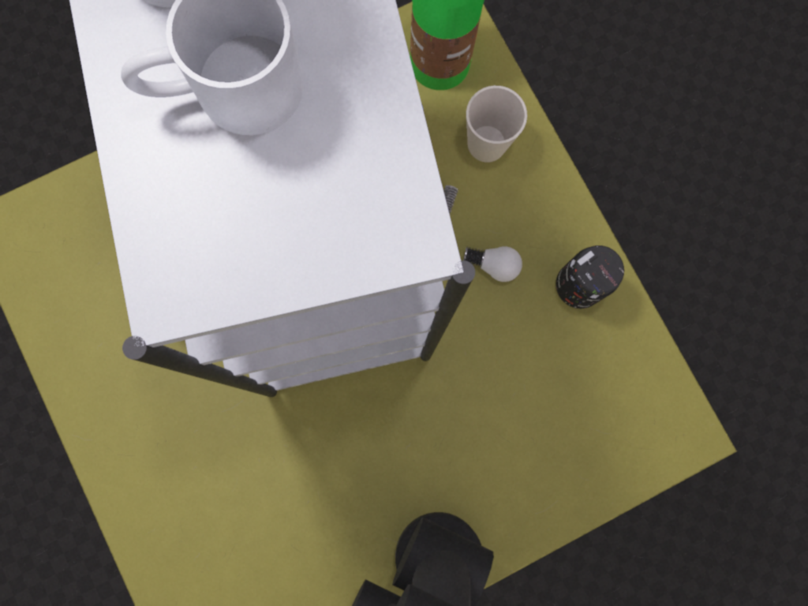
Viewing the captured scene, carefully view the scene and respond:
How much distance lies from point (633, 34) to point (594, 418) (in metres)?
1.17

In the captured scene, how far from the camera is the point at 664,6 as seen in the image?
1.93 metres

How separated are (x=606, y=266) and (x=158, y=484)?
0.65 m

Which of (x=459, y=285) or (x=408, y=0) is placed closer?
(x=459, y=285)

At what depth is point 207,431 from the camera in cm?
109.0

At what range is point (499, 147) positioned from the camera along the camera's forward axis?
1.07 metres

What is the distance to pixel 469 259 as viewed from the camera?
3.609ft

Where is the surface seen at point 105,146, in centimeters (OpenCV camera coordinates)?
(-19.6, -10.3, 53.4)

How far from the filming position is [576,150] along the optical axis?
1869mm

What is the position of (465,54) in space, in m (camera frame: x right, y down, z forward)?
(0.082, -0.331, 1.080)

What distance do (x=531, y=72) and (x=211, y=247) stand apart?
4.987 feet

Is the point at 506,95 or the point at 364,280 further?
the point at 506,95

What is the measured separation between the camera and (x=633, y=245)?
1.84m

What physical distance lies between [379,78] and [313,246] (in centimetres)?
12.3

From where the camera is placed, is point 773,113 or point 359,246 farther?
point 773,113

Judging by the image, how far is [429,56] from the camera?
3.519ft

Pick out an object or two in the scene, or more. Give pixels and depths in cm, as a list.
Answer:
- bulb (496, 262): 108.7 cm
- mug (227, 57): 54.0 cm

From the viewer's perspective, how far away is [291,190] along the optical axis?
0.53 metres
